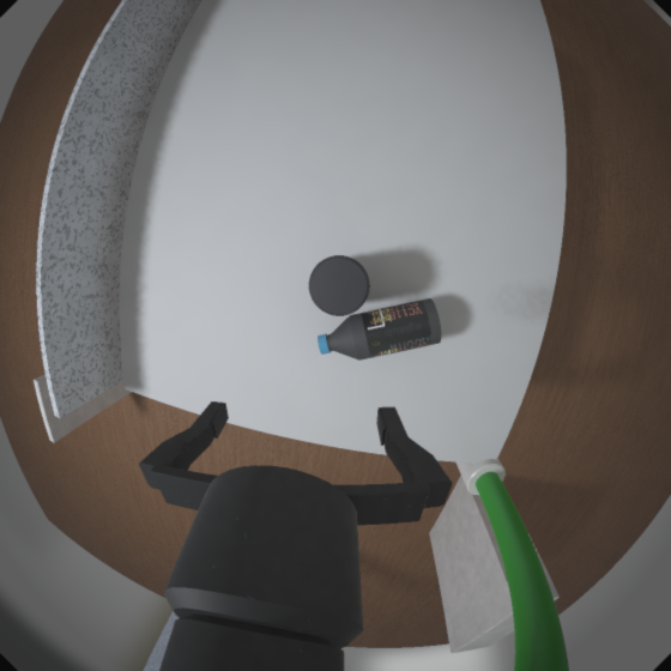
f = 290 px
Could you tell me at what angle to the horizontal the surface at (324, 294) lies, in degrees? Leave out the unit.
0
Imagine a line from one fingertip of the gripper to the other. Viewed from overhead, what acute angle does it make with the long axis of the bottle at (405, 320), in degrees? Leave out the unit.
14
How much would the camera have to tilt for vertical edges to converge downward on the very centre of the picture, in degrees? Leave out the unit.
14
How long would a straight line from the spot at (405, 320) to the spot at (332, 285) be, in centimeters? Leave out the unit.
12
